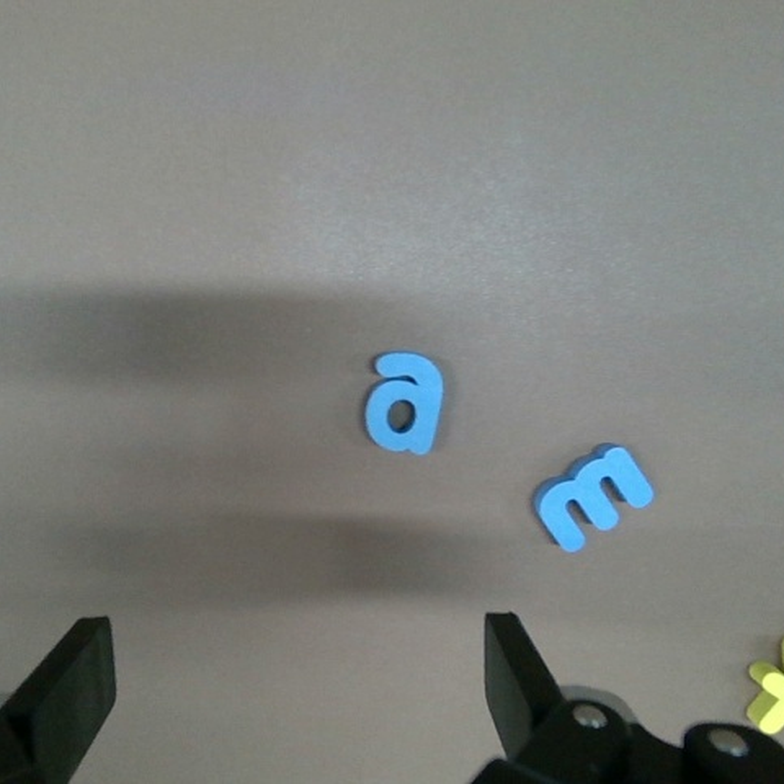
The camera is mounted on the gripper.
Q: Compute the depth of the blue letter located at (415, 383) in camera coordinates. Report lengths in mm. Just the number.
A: 211
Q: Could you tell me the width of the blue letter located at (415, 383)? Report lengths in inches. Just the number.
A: 0.9
